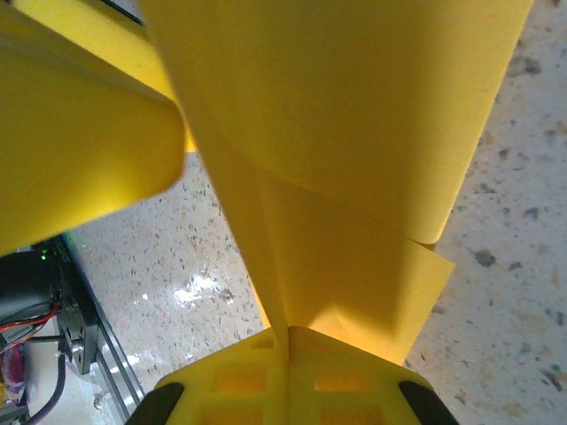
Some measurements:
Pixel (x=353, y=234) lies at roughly 8.9 cm from the camera.
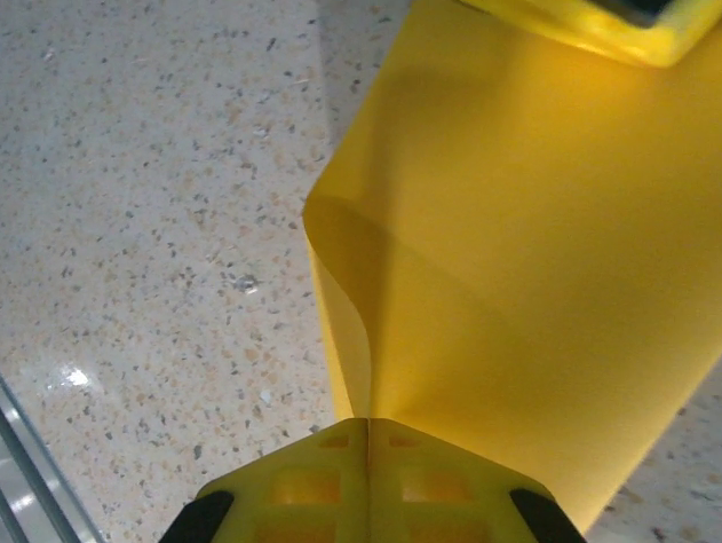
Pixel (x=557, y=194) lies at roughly 9.1 cm from the camera.
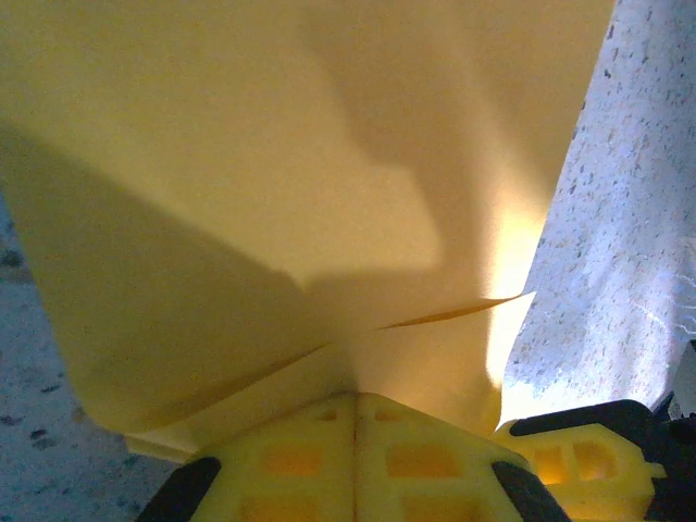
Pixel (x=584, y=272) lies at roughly 14.5 cm from the camera.
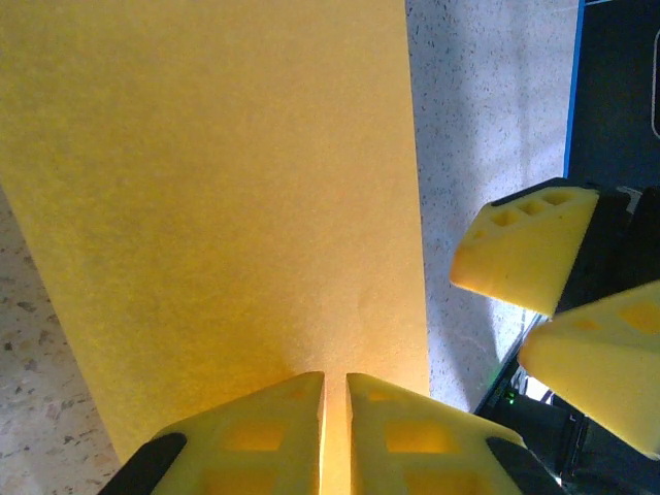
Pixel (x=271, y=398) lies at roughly 7.6 cm from the camera.
